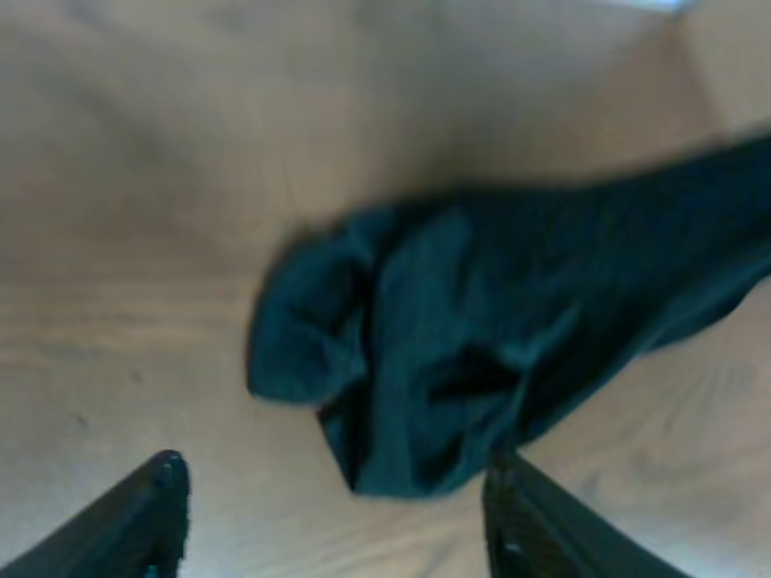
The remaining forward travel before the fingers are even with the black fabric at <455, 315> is 25.4 cm.
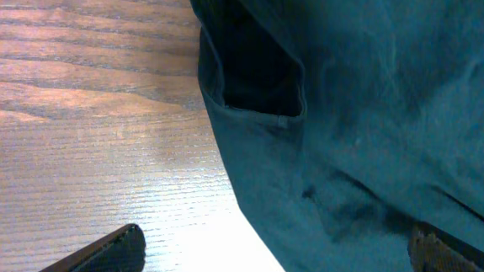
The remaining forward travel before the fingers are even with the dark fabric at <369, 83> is 13.8 cm.
